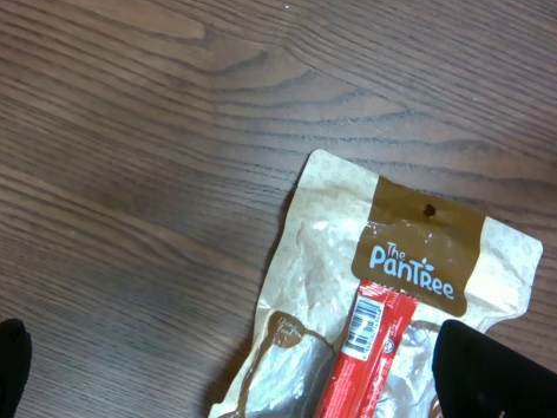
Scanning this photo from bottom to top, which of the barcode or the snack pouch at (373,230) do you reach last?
the snack pouch
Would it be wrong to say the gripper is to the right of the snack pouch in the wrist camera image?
yes
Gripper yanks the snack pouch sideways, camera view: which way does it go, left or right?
left
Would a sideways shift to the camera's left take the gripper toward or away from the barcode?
away from
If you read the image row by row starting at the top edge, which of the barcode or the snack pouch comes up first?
the snack pouch
